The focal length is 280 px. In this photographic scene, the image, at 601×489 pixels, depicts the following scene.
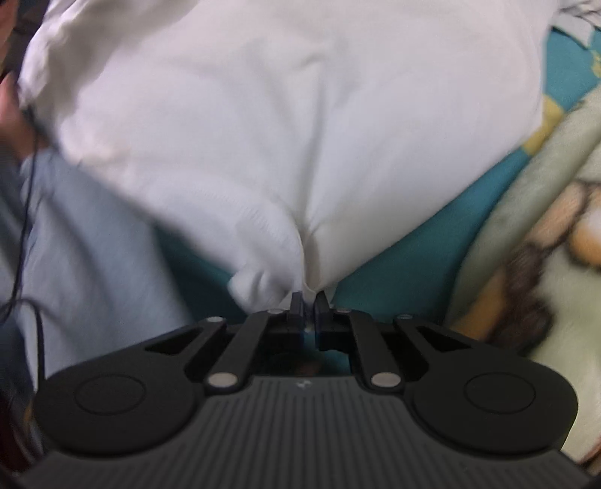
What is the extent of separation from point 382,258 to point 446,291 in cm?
5.9

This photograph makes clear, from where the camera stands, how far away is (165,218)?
6.39 inches

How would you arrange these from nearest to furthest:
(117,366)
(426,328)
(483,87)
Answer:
(117,366) → (426,328) → (483,87)

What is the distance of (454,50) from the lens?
14.7 cm

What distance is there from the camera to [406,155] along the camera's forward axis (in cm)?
15.2

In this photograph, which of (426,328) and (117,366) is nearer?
(117,366)

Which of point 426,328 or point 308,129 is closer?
point 426,328

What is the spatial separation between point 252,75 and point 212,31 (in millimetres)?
53

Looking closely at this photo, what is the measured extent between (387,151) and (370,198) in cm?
3.2

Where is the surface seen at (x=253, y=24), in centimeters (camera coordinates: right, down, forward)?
(-3.6, -14.5, 15.1)

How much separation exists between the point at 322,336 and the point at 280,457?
58mm

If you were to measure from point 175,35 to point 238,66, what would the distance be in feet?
0.224

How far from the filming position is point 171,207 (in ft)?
0.529

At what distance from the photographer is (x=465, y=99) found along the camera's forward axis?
0.154 meters

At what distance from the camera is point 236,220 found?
156 mm

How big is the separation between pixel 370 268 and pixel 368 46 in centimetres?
14.6

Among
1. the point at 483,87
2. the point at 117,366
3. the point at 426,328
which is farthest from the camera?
the point at 483,87

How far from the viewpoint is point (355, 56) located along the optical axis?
0.154 m

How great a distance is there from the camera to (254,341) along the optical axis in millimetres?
74

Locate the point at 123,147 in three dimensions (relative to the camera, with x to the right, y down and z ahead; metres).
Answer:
(-0.134, -0.064, 0.168)

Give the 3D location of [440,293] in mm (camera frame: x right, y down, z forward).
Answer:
(94, 41, 176)

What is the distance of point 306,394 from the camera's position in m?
0.053
